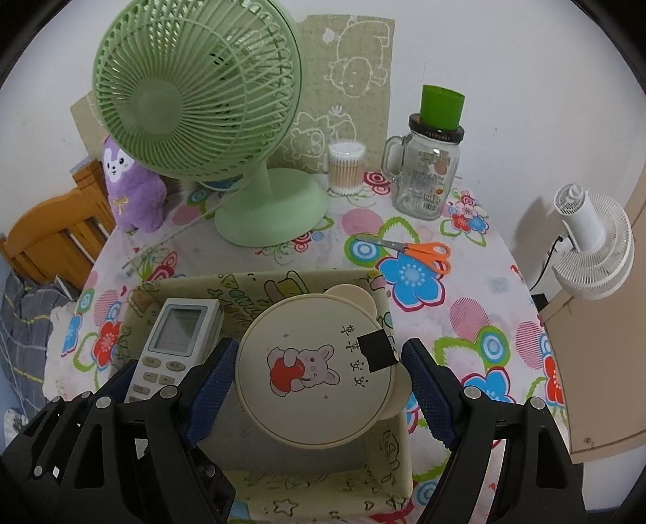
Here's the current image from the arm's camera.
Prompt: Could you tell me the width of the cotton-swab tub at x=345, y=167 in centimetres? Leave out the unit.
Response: 5.5

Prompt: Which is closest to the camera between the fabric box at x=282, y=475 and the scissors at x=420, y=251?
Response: fabric box

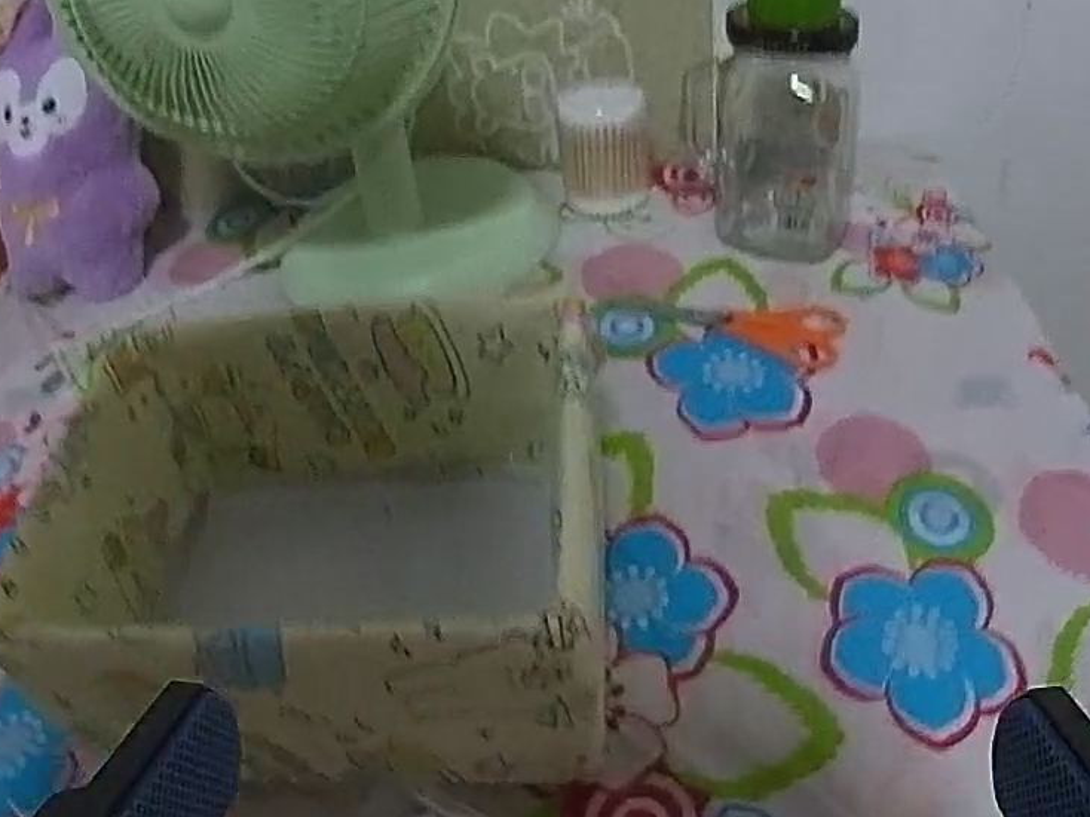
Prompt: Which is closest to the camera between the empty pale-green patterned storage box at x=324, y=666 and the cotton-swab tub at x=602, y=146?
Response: empty pale-green patterned storage box

